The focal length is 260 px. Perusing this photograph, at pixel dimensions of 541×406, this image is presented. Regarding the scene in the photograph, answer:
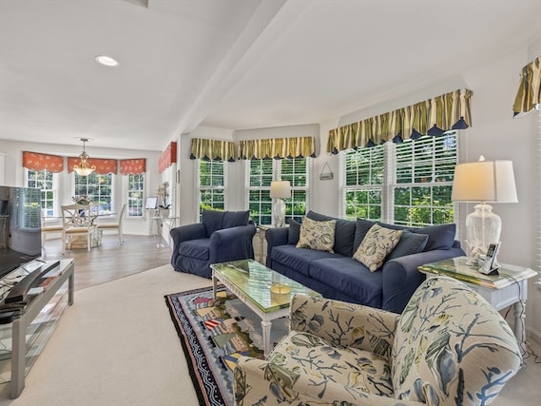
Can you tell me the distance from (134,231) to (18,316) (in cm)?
623

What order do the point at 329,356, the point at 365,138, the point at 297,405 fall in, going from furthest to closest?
the point at 365,138
the point at 329,356
the point at 297,405

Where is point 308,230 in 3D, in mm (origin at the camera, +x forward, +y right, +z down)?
(3372, 479, 353)

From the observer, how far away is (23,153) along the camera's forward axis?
5.76m

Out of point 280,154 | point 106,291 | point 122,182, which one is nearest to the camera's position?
point 106,291

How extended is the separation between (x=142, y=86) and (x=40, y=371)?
9.00ft

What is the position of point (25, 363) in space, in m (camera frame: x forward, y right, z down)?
(1.55, -1.51, 0.99)

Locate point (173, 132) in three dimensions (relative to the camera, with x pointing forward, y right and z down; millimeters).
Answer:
(5035, -1904, -1375)

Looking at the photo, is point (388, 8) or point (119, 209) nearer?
point (388, 8)

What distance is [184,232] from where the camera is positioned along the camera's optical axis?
391cm

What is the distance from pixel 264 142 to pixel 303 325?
3.73m

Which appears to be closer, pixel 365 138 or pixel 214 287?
pixel 214 287

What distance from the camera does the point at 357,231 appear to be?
300 cm

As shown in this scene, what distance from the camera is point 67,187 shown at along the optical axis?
21.8 ft

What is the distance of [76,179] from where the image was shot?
6745mm

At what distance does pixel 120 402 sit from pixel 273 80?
116 inches

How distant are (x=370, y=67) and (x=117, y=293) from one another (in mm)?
3658

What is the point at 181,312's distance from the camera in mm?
2494

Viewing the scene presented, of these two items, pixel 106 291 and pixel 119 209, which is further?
pixel 119 209

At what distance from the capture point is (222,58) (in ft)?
7.79

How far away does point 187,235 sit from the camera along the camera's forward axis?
3.94 m

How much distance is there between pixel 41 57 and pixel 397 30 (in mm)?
3060

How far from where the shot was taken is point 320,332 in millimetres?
1364
